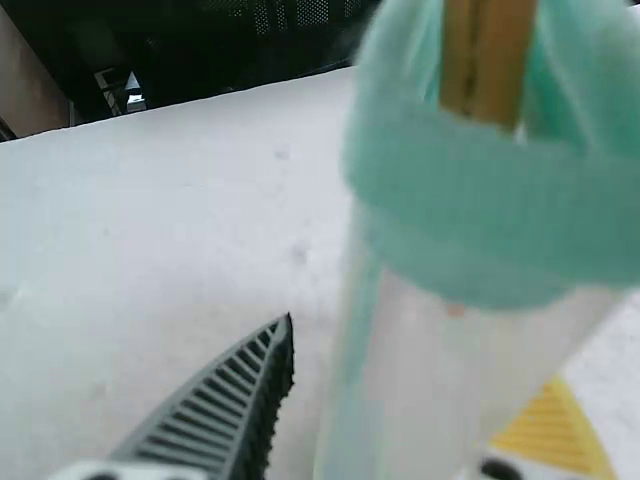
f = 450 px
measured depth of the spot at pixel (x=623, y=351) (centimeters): 24
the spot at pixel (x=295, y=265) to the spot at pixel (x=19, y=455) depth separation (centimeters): 7
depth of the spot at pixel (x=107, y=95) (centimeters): 148
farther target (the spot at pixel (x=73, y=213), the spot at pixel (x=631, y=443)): spot at pixel (x=73, y=213)
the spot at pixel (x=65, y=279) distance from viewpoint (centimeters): 31
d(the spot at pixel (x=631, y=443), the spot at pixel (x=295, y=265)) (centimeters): 20
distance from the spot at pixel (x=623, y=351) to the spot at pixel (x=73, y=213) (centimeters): 38
